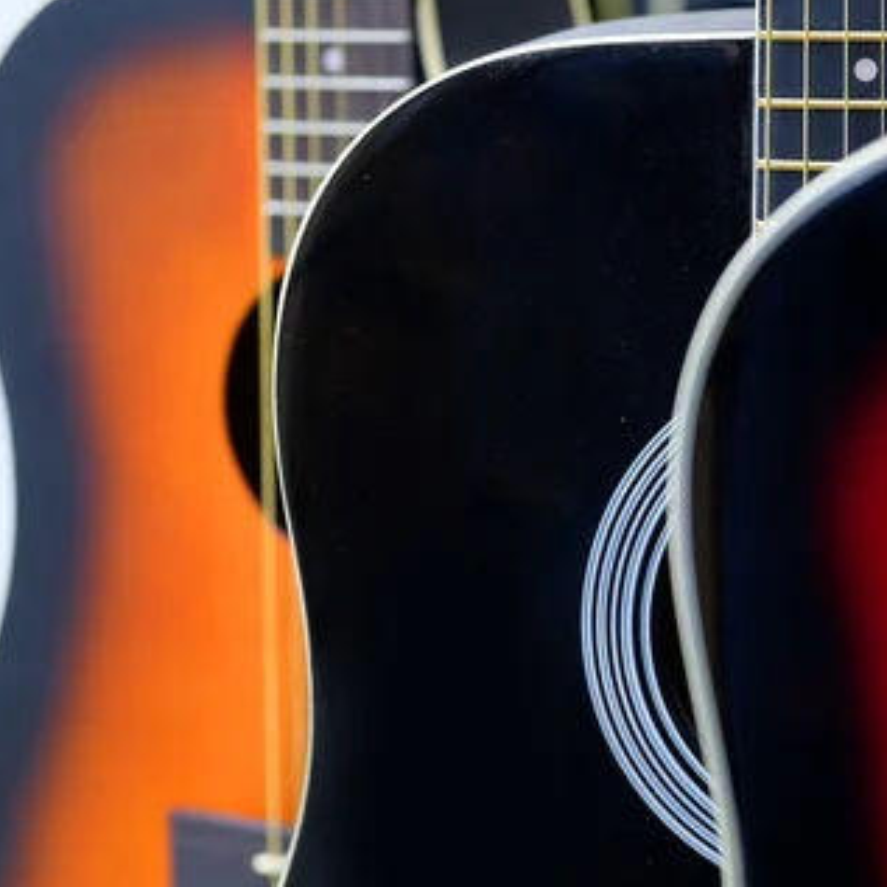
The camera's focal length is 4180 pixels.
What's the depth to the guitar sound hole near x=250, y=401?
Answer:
134.6 cm or so.
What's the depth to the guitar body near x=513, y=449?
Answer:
116.6 cm or so.
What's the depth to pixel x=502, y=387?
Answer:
116.4 cm or so.
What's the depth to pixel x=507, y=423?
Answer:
116.5 cm or so.
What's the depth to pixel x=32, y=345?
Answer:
137.4 cm or so.
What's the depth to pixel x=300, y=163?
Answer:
131.7 cm or so.
